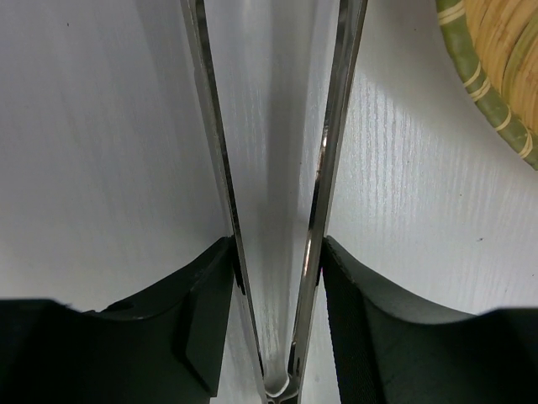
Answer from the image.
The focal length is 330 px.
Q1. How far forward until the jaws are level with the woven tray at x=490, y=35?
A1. 37 millimeters

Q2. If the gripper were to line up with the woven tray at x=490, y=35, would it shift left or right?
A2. right

